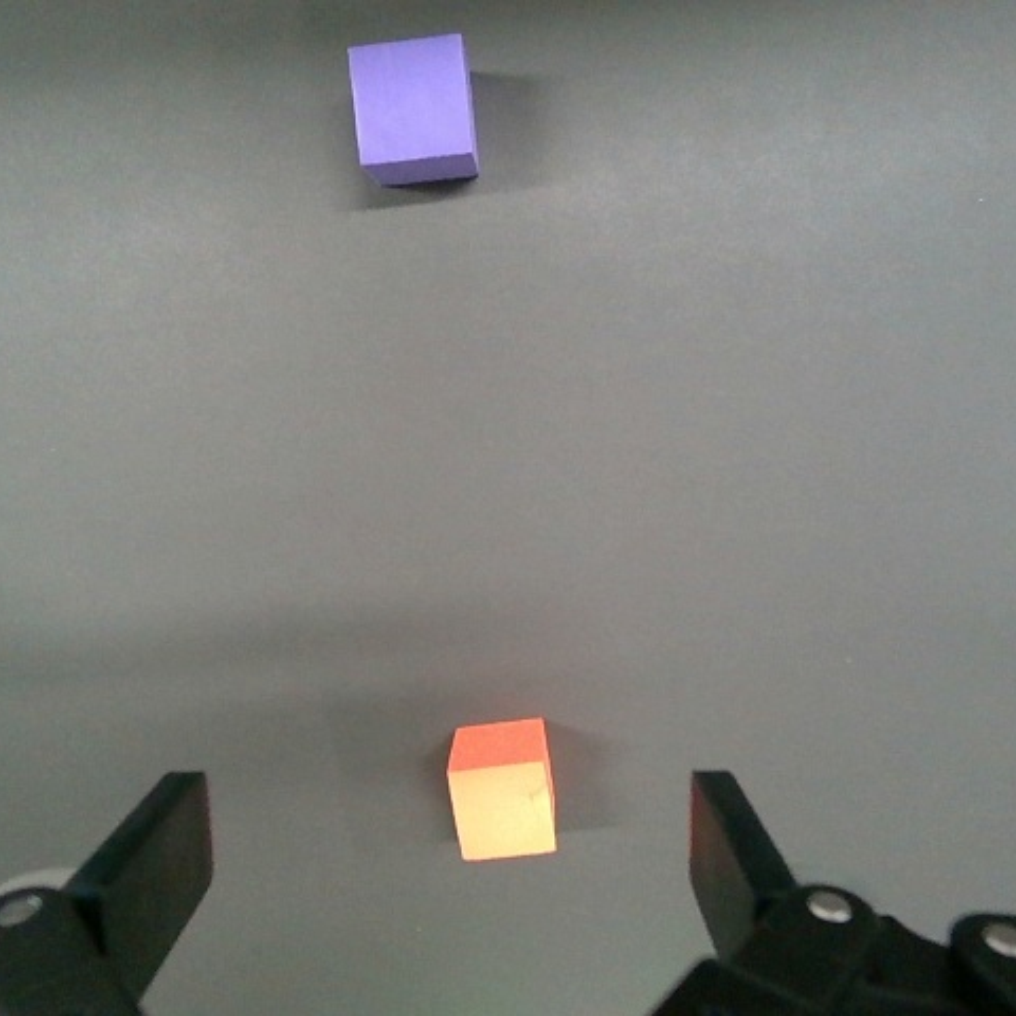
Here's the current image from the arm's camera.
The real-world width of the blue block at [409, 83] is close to 0.061 m.
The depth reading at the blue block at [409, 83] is 0.434 m.
